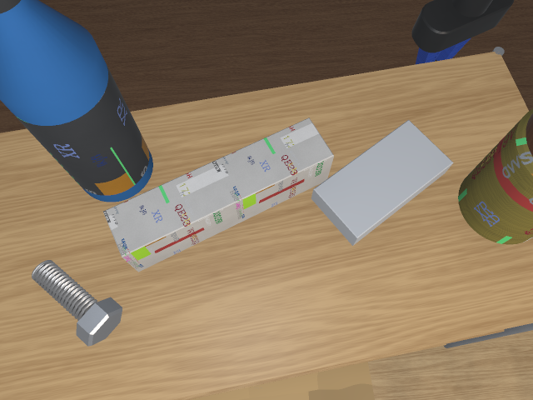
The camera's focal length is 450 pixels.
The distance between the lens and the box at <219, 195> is 34.5 centimeters.
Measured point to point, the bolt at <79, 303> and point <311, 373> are 45.0 centimeters apart.
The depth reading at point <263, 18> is 176.4 centimeters.
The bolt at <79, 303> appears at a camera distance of 33.9 centimeters.
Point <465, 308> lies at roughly 36.0 centimeters from the camera.
